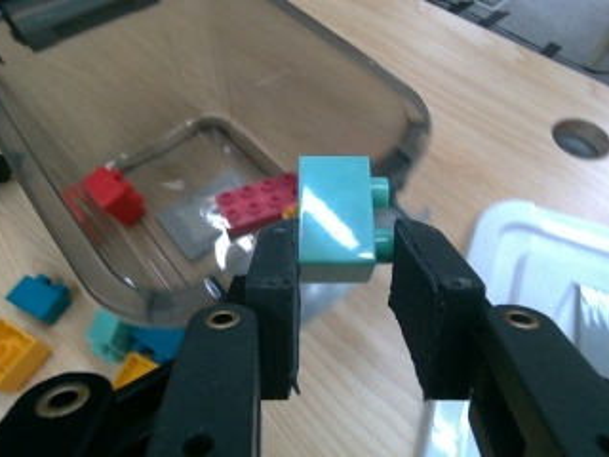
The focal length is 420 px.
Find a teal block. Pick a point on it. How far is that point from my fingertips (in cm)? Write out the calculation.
Where the fingertips would meet: at (345, 252), depth ≈ 11.2 cm
Teal block: at (111, 330), depth ≈ 23.4 cm
Forward = object depth − fingertip depth = 23.4 − 11.2 = 12.2 cm
Right of the fingertips ≈ -12.3 cm
Down from the fingertips ≈ 5.1 cm
Straight-line distance = √(forward² + right² + down²) = √(12.2² + (-12.3)² + 5.1²) = 18.1 cm
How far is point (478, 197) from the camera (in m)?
0.32
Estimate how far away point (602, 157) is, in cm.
34.6
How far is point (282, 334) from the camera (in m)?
0.07
